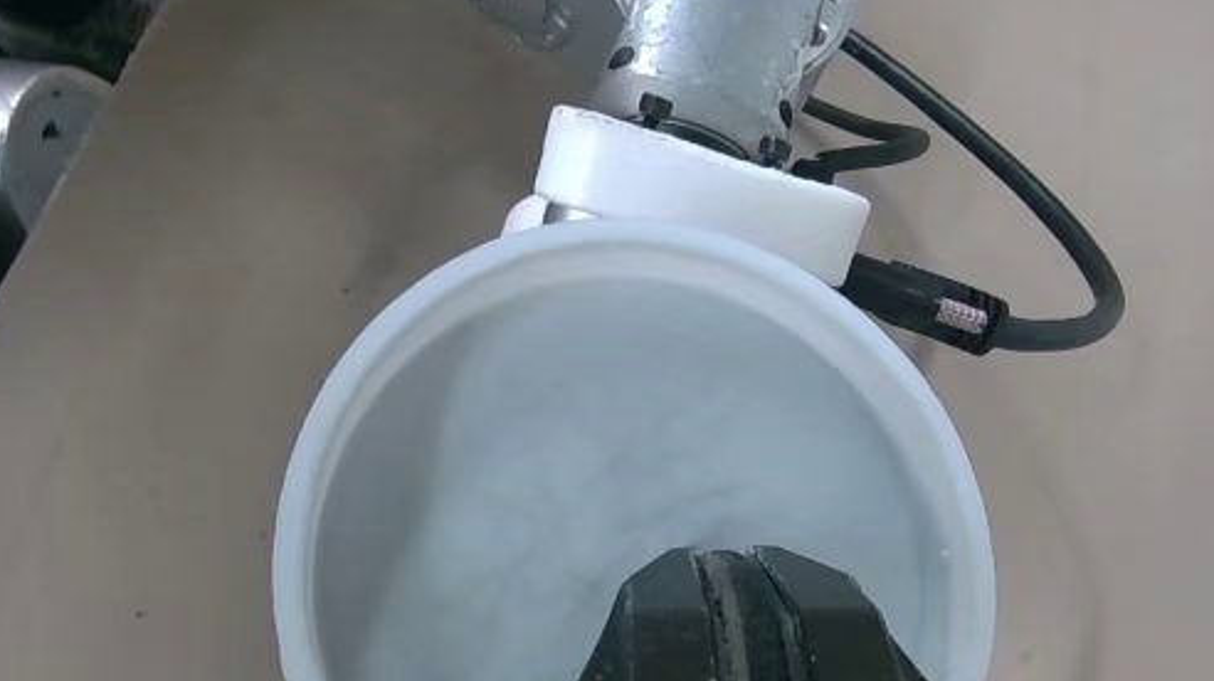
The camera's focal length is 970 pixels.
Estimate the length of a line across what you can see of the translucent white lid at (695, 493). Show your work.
Actual span ≈ 6.7 cm
Edges: (283, 665), (934, 394)
Span in the image = sqrt((934 - 283)^2 + (665 - 394)^2) = 705 px
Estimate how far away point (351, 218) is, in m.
0.25
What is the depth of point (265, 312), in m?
0.24
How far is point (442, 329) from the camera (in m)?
0.09
